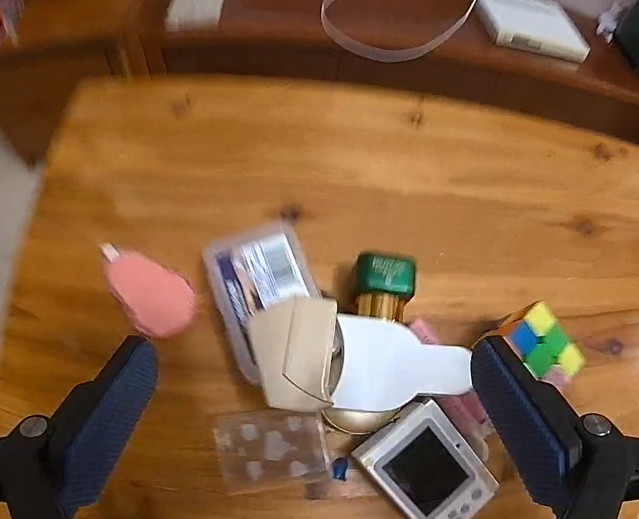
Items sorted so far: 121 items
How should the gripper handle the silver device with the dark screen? Grip its edges gently, avoiding the screen.
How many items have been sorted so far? 121 items
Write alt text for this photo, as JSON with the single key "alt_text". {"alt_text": "A robot gripper above a wooden table holding a pile of small household items"}
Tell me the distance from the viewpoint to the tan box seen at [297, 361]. approx. 7.4 inches
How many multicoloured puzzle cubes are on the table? There is one puzzle cube.
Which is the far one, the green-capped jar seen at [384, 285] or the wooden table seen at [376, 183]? the wooden table
